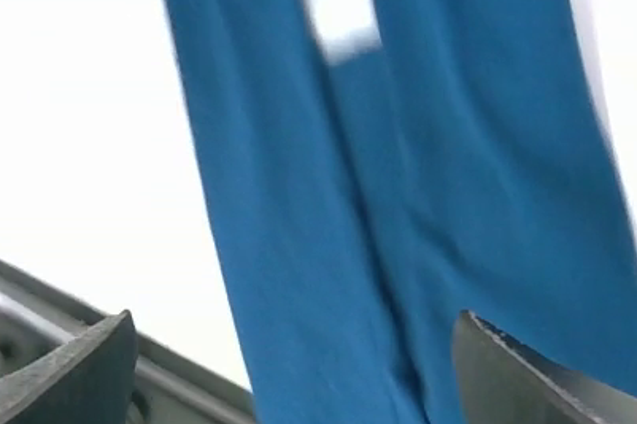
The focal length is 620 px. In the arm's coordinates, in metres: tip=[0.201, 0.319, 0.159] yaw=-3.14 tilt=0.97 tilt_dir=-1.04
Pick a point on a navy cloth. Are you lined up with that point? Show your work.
Navy cloth: at (410, 183)
Where the gripper would land if lowered straight down: (495, 272)
Gap right in the image ≈ -0.040 m
Gap up in the image ≈ 0.038 m
Image right, in the arm's axes = (cos(yaw), sin(yaw)) = (cos(-3.14), sin(-3.14)) = (-1.000, -0.002)
Image up, in the arm's axes = (-sin(yaw), cos(yaw)) = (0.002, -1.000)
Move = gap right × image right + gap up × image up = -0.040 × (-1.000, -0.002) + 0.038 × (0.002, -1.000) = (0.040, -0.038) m
Goal = tip + move = (0.201, 0.319) + (0.040, -0.038) = (0.241, 0.281) m
Length of the move = √(0.040² + (-0.038)²) = 0.055 m
Lined up (within 0.02 m)? 0.055 ≥ 0.02, so no
